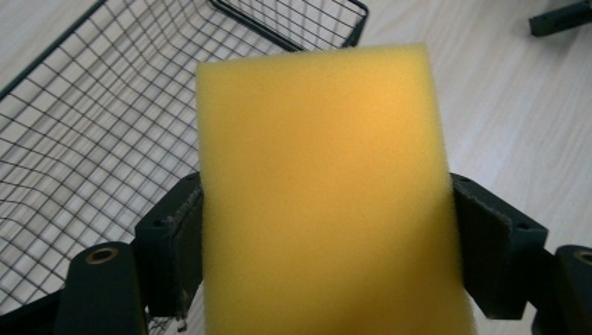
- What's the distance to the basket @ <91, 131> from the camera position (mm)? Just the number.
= 243
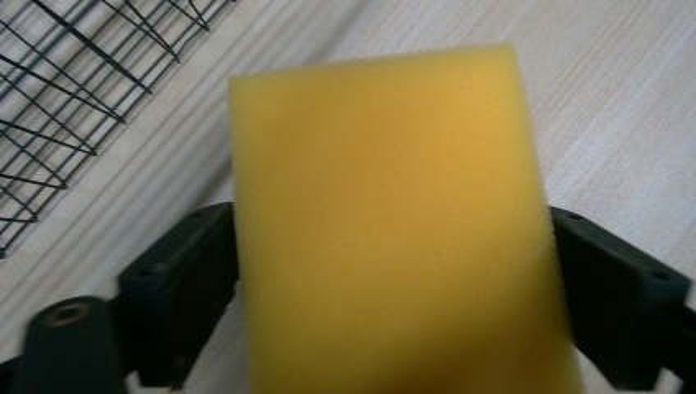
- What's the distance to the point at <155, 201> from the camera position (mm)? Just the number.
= 112
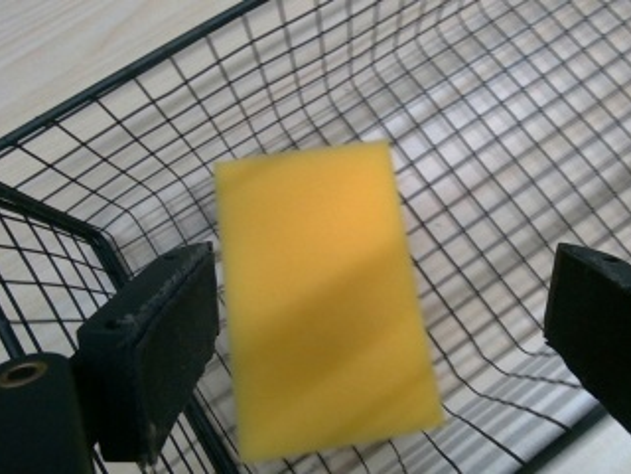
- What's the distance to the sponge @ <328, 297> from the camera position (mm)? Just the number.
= 150
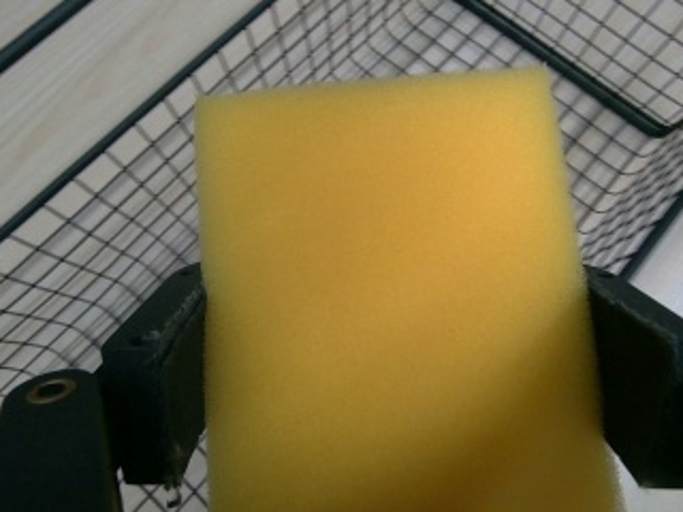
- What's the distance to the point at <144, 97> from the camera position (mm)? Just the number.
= 239
